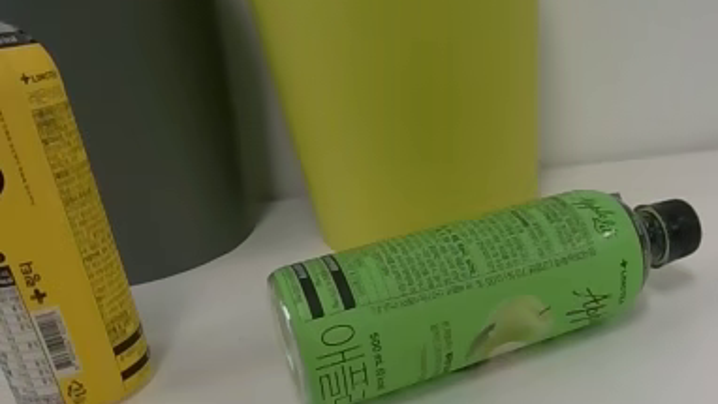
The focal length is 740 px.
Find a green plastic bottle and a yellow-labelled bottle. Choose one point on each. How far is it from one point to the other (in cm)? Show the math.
Green plastic bottle: at (478, 295), depth ≈ 30.5 cm
Yellow-labelled bottle: at (57, 235), depth ≈ 31.1 cm
Difference in the image plane ≈ 18.0 cm
Depth difference = 31.1 - 30.5 = 0.6 cm
Total distance = √(difference in the image plane² + depth difference²) = √(18.0² + 0.6²) = 18.0 cm
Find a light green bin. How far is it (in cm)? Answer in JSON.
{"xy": [399, 34], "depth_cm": 40.9}
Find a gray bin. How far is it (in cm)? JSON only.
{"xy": [113, 106], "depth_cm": 44.4}
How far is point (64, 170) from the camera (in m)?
0.311
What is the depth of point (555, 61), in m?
0.588
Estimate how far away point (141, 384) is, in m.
0.359
